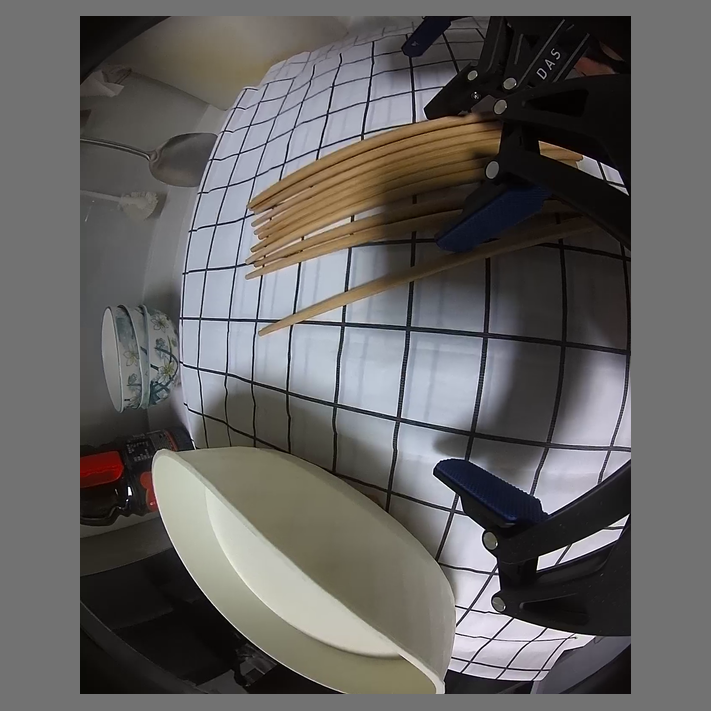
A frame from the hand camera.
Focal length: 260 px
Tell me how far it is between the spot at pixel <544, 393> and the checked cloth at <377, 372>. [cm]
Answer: 8.6 cm
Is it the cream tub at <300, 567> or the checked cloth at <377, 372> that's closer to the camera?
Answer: The cream tub
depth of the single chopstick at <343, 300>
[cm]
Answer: 14.5 cm
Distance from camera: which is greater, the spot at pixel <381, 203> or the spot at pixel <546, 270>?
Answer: The spot at pixel <381, 203>
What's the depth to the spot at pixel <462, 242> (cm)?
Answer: 9.8 cm
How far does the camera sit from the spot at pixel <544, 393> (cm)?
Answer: 9.7 cm
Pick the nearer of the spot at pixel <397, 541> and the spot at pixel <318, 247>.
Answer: The spot at pixel <397, 541>
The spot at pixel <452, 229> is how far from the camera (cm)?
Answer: 9.0 cm
